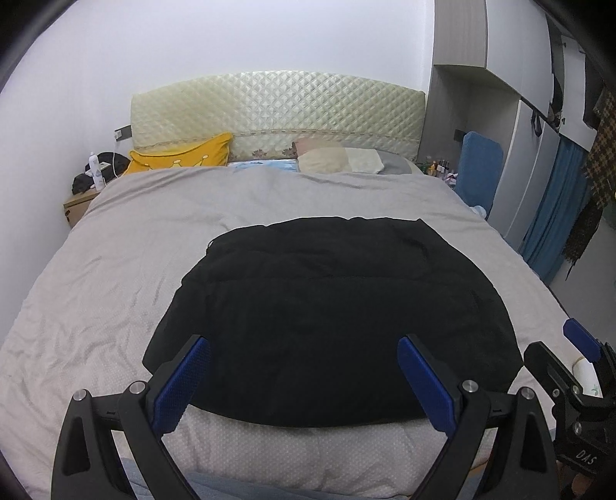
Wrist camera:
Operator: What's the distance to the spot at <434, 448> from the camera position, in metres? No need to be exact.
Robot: Approx. 0.22 m.
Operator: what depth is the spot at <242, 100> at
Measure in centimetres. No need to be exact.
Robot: Approx. 98 cm.
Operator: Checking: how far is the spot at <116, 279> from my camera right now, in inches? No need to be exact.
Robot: Approx. 17 in.
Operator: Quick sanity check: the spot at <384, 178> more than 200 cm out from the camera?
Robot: No.
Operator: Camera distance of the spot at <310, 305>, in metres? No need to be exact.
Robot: Approx. 0.25 m.
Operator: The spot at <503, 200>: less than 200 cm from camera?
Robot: Yes.
